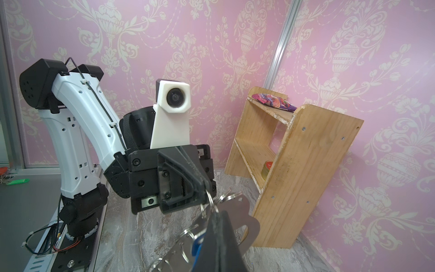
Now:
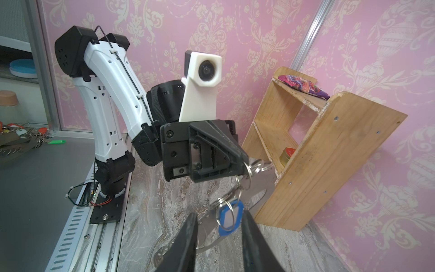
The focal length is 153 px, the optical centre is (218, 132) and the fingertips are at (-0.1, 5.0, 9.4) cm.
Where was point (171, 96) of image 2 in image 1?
[145, 122]
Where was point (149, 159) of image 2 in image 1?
[123, 190]
